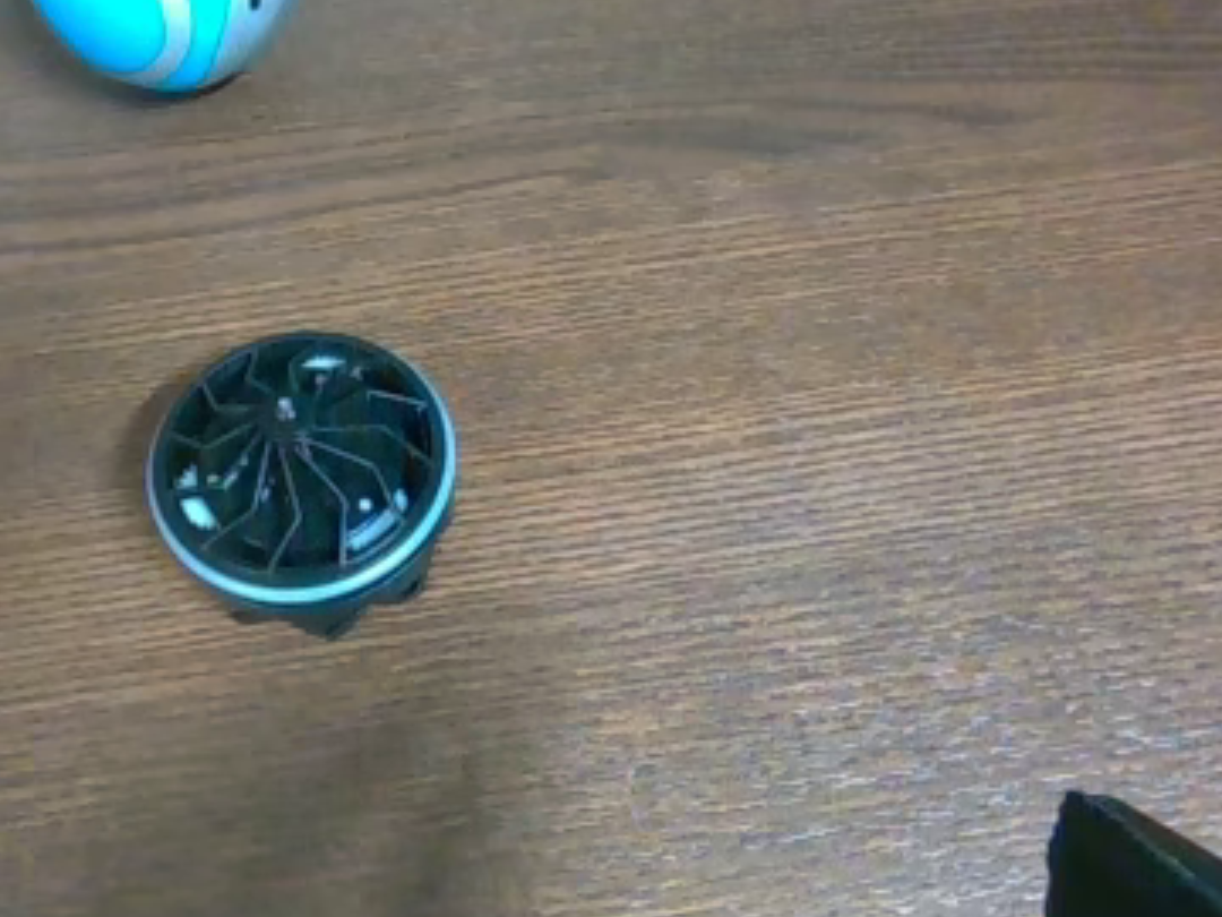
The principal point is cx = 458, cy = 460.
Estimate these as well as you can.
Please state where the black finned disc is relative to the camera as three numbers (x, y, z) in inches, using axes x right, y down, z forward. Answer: (-1.0, 0.2, 7.3)
